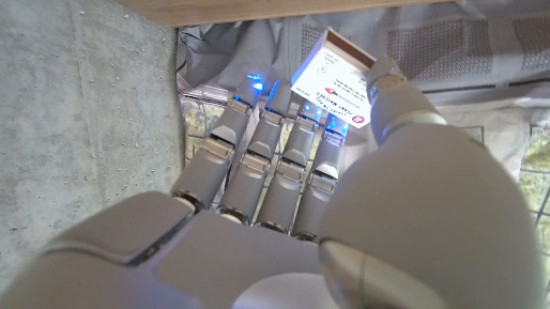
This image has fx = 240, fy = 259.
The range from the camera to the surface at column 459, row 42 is 42 centimetres.
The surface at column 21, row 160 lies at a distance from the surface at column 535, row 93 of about 78 centimetres.
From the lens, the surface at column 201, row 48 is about 61 centimetres away.
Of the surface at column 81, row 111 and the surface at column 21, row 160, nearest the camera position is the surface at column 21, row 160.
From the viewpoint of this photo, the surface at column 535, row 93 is 37 centimetres away.
